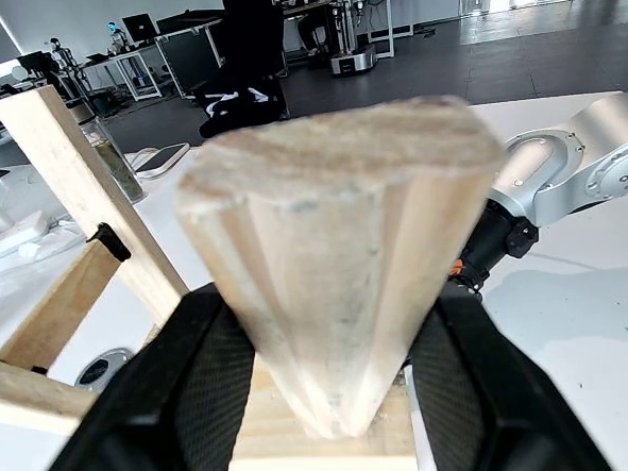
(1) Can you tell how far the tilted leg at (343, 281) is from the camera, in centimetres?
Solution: 6.0
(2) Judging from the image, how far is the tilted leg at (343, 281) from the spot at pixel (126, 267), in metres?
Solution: 0.192
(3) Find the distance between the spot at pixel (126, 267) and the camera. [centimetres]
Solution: 20.7
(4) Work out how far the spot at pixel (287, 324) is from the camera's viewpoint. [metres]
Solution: 0.071
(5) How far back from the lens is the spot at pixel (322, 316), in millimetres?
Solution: 67
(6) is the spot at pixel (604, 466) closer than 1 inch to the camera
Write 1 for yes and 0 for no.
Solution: 0
